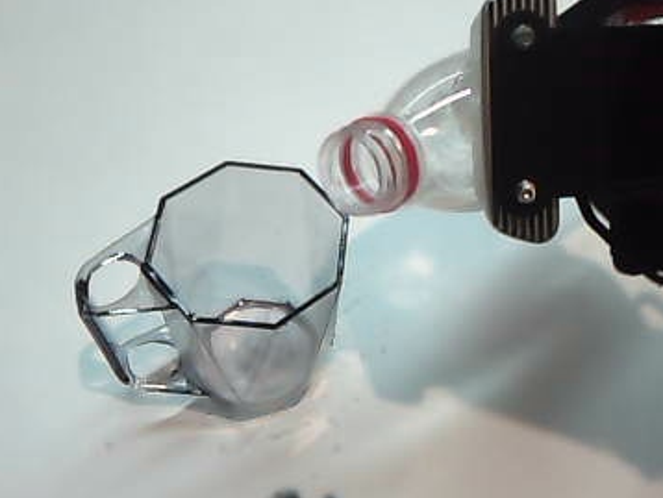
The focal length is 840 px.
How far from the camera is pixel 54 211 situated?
46.4cm

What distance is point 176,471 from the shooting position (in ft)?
1.281

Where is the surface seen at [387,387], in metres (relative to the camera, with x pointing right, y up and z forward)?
(0.028, -0.068, 0.415)

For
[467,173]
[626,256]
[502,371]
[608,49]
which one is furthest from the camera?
[502,371]

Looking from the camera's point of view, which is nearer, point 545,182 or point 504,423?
point 545,182

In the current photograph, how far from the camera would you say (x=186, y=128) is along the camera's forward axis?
0.499m

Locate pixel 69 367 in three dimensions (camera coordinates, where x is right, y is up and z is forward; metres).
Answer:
(-0.124, -0.056, 0.416)

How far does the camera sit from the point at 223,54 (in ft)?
1.755

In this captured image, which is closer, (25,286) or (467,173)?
(467,173)

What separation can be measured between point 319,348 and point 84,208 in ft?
0.570

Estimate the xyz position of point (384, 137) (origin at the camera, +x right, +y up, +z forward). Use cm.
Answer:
(1.7, 3.5, 26.6)

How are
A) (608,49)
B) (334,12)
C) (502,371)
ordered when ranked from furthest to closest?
(334,12) > (502,371) > (608,49)

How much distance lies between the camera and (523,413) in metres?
0.409

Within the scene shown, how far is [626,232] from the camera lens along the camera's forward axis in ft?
0.985

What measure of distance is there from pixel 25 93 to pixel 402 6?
248mm

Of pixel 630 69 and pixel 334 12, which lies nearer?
pixel 630 69

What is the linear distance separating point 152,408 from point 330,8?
0.296m

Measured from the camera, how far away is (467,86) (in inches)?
10.32

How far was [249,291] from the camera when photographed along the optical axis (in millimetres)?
425

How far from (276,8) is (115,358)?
28.6cm

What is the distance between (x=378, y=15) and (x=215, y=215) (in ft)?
0.829

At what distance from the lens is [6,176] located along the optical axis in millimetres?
476

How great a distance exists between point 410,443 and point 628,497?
103 millimetres
